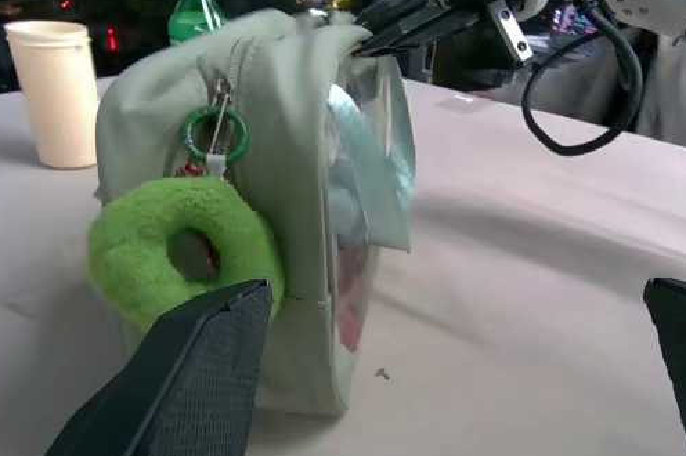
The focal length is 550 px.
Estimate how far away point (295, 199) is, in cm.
19.0
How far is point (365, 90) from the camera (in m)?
0.270
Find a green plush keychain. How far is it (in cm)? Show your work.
Pixel: (134, 272)
Edges: (89, 263), (273, 239)
Apparent size = √((273 − 89)² + (263 − 239)²) = 186 px
Physical size ≈ 5.6 cm
Distance = focal length × physical size ÷ apparent size = 550 × 5.6 ÷ 186 = 16.6 cm
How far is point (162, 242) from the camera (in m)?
0.172
